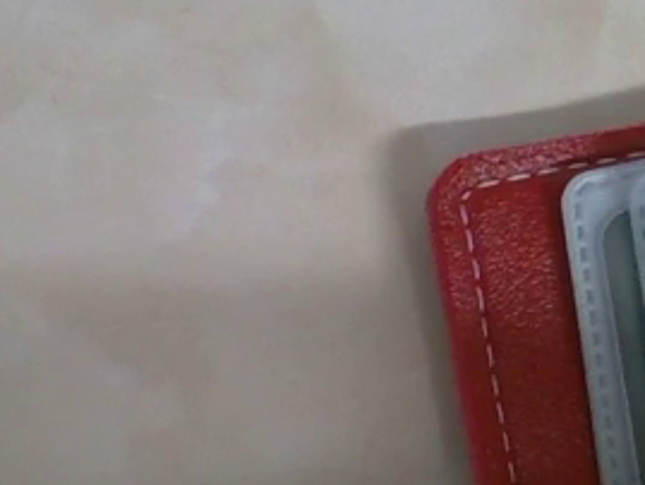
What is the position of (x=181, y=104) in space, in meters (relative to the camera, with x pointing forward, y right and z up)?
(0.103, -0.015, 0.015)

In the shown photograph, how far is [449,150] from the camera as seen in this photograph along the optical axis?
104 millimetres

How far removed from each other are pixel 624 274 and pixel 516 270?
0.034ft

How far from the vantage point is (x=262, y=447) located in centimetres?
10.2

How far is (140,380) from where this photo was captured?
0.101 metres

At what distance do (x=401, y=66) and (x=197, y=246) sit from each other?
0.029 m

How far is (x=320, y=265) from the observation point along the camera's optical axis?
103mm

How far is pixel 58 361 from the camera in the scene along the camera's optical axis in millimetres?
101

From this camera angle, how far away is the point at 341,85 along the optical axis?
0.341 ft

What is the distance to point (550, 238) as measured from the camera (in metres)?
0.101

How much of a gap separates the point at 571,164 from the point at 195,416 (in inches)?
1.88

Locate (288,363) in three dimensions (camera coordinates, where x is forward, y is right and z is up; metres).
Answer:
(0.103, -0.004, -0.013)

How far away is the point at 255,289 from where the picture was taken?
0.103m

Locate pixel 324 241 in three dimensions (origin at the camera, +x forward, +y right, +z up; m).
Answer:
(0.103, 0.000, 0.000)

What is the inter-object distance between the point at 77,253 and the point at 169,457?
25 mm

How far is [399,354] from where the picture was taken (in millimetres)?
104

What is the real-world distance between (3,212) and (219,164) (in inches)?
0.96

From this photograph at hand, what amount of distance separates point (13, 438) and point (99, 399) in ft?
0.035
